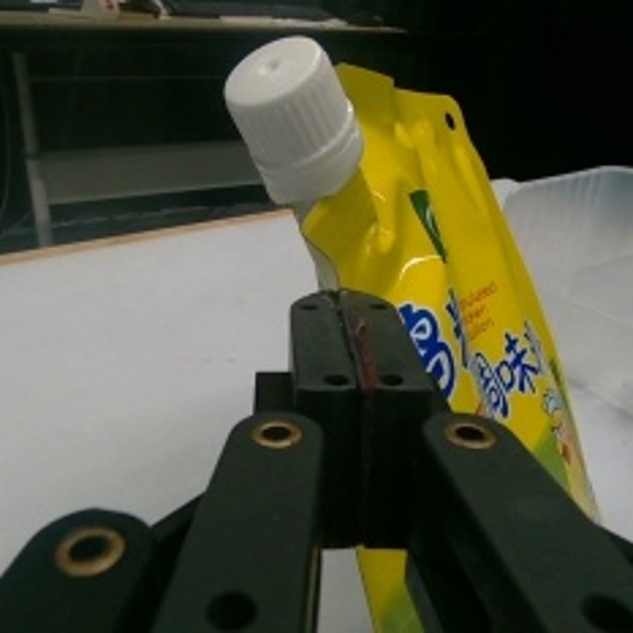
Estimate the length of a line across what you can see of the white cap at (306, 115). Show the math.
Physical span ≈ 2.2 cm
Edge pixels: (247, 144), (345, 97)
Span in pixels = √((345 - 247)² + (144 - 97)²) = 109 px
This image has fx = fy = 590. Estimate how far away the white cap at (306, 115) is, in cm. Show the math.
Depth = focal length · physical span / span in pixels = 590 · 2.2 / 109 = 11.9 cm
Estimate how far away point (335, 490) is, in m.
0.080
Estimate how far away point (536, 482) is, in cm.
6.1
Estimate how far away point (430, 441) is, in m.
0.070
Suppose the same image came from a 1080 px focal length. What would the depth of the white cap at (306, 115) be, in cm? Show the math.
Depth = focal length · physical span / span in pixels = 1080 · 2.2 / 109 = 21.8 cm
